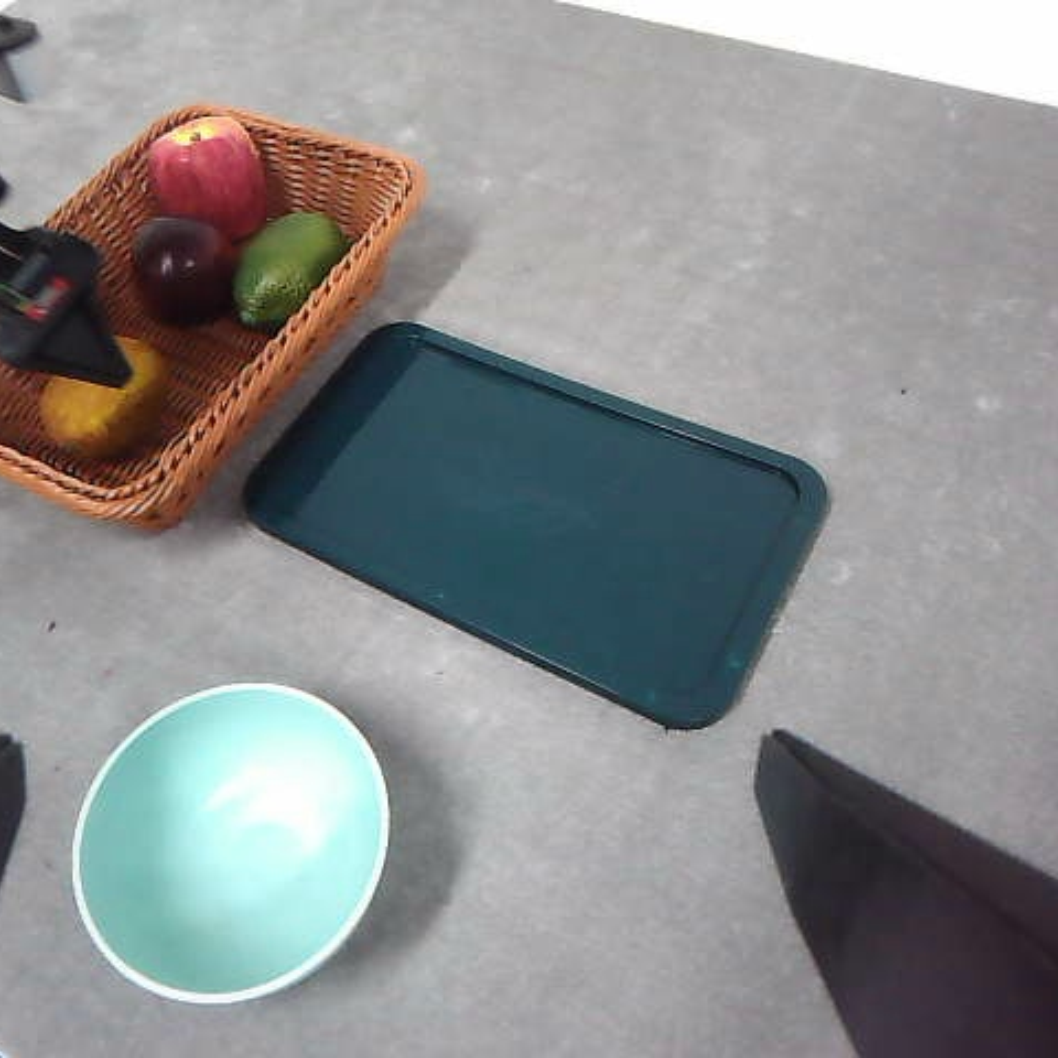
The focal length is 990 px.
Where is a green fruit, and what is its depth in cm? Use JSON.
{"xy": [289, 263], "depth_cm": 55.0}
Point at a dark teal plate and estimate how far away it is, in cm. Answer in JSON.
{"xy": [538, 514], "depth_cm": 50.5}
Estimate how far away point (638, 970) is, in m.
0.384
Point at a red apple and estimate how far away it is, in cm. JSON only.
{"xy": [212, 166], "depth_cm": 57.9}
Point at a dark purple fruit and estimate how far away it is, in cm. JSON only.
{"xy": [179, 265], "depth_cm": 55.7}
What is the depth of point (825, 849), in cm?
10.5
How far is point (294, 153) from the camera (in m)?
0.614
